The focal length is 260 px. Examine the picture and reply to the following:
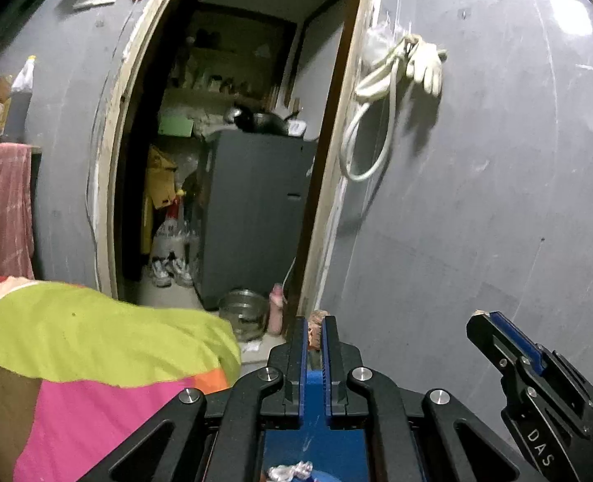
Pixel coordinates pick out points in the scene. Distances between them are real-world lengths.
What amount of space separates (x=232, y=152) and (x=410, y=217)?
2.409 ft

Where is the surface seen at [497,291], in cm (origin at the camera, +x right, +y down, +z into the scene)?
(44.1, 10.4, 42.2)

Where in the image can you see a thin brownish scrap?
[316, 326]

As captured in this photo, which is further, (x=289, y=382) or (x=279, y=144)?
(x=279, y=144)

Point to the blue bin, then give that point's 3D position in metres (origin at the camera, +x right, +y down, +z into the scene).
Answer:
(314,448), at (0.029, 0.396, 0.366)

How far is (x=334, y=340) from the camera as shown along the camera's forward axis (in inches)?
3.85

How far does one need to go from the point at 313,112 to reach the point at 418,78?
36.45 inches

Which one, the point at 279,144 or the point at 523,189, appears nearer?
the point at 523,189

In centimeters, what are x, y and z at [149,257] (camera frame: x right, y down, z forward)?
(-95.3, 9.1, 144.5)

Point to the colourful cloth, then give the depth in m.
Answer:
[103,345], 0.188 m

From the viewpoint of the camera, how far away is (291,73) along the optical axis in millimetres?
1660

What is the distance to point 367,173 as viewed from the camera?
0.744m

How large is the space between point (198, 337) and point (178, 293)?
1190 mm

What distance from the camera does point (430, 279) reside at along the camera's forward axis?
1.968ft

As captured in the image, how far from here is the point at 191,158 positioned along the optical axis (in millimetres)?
1636

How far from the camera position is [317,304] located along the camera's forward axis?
3.070 ft

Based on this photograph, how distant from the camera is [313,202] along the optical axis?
2.987 feet

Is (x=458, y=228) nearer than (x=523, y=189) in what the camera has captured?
No

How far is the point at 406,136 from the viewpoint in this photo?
69.1 centimetres

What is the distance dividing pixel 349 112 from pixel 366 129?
0.083m
